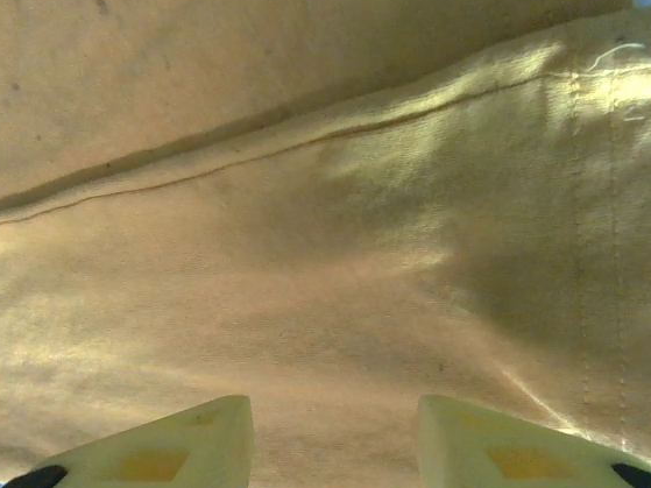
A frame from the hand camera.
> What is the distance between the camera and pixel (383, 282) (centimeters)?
about 11.7cm
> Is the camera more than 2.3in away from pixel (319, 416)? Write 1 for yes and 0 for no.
1
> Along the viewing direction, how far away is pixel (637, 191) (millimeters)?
about 92mm
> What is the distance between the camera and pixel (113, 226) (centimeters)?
about 13.6cm
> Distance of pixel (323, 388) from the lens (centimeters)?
about 13.8cm
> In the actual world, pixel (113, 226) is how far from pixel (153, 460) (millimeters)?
about 84mm
